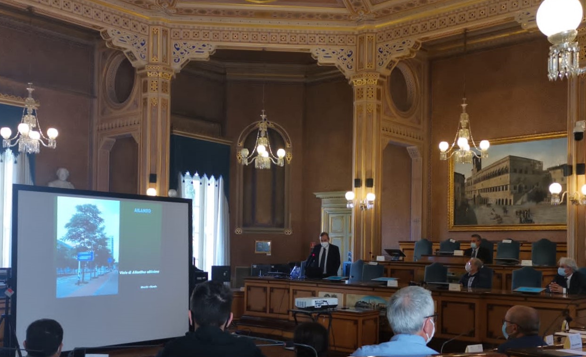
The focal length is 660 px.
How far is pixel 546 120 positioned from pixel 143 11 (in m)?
8.82

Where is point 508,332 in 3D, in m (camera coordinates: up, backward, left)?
(-1.11, -4.75, -1.55)

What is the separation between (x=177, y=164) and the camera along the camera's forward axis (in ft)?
50.5

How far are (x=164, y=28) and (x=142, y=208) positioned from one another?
8529 mm

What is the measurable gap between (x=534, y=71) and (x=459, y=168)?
2.77 m

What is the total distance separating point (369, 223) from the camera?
1290 centimetres

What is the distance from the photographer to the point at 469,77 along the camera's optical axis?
51.7ft

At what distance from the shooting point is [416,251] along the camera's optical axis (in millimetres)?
14400

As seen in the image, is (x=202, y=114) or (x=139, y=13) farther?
(x=202, y=114)

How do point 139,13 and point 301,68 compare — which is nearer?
point 139,13

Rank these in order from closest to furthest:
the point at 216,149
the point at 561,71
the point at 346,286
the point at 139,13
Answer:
1. the point at 561,71
2. the point at 346,286
3. the point at 139,13
4. the point at 216,149

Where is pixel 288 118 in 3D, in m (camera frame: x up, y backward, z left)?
(1.57, -17.28, 0.13)

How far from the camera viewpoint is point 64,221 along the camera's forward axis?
4869 millimetres

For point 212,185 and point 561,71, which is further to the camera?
point 212,185

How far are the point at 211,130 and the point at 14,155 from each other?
4.96 meters

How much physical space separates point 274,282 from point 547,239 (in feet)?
17.9

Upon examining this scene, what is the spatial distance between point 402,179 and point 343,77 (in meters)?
2.97

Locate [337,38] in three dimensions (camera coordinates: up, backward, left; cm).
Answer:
(285, -1340, -90)

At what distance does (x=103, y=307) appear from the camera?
5125 millimetres

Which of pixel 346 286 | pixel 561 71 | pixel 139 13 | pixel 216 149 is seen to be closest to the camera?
pixel 561 71

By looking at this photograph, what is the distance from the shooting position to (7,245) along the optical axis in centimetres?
1316

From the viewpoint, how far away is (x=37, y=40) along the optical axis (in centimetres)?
1410

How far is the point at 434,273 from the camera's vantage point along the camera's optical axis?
35.6 feet
